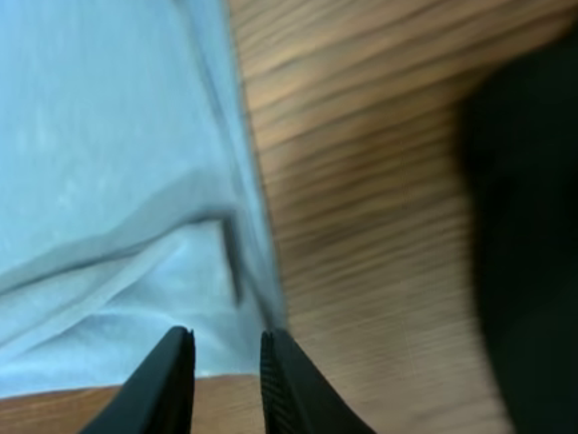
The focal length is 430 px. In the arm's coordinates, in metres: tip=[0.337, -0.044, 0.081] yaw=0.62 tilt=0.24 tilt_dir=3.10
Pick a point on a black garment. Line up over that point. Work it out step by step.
Black garment: pixel (559, 115)
Spot straight below the gripper: (268, 215)
Offset right in the picture ≈ 0.091 m
Offset up in the picture ≈ 0.046 m
Picture right, in the arm's axes = (cos(yaw), sin(yaw)) = (cos(0.62), sin(0.62)) = (0.814, 0.581)
Picture up, in the arm's axes = (-sin(yaw), cos(yaw)) = (-0.581, 0.814)
Move = offset right × picture right + offset up × picture up = 0.091 × (0.814, 0.581) + 0.046 × (-0.581, 0.814) = (0.047, 0.090) m
Target = tip + move = (0.337, -0.044) + (0.047, 0.090) = (0.384, 0.046) m
Distance to move = √(0.047² + 0.090²) = 0.102 m
Lined up already (within 0.02 m)? 0.102 ≥ 0.02, so no
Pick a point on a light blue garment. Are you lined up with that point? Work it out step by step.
Light blue garment: pixel (35, 227)
Spot straight below the gripper: (268, 215)
Offset right in the picture ≈ -0.112 m
Offset up in the picture ≈ -0.016 m
Picture right, in the arm's axes = (cos(yaw), sin(yaw)) = (cos(0.62), sin(0.62)) = (0.814, 0.581)
Picture up, in the arm's axes = (-sin(yaw), cos(yaw)) = (-0.581, 0.814)
Move = offset right × picture right + offset up × picture up = -0.112 × (0.814, 0.581) + (-0.016) × (-0.581, 0.814) = (-0.082, -0.078) m
Target = tip + move = (0.337, -0.044) + (-0.082, -0.078) = (0.255, -0.122) m
Distance to move = √((-0.082)² + (-0.078)²) = 0.113 m
Lined up (within 0.02 m)? 0.113 ≥ 0.02, so no
